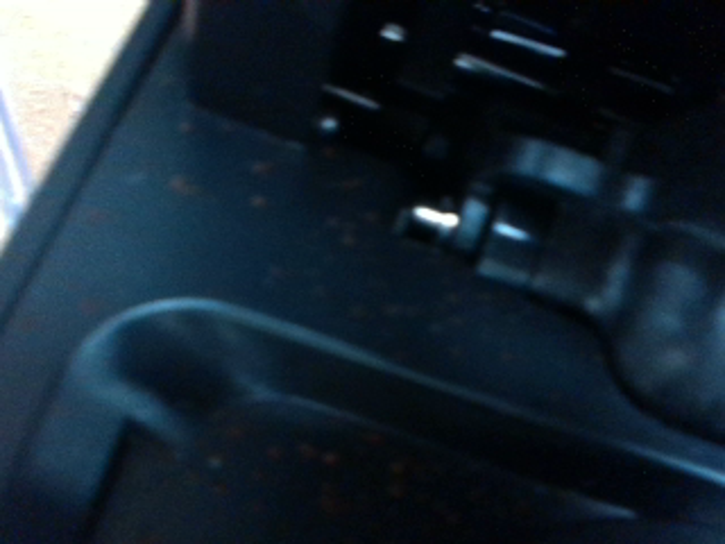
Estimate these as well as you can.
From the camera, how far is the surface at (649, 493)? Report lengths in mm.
60 millimetres
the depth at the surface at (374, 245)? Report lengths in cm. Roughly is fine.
6 centimetres
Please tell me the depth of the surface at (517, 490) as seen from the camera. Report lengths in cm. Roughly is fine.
6 centimetres
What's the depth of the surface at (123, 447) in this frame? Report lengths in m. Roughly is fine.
0.05 metres
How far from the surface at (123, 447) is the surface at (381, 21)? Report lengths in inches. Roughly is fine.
2 inches
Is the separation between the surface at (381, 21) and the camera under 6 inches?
Yes
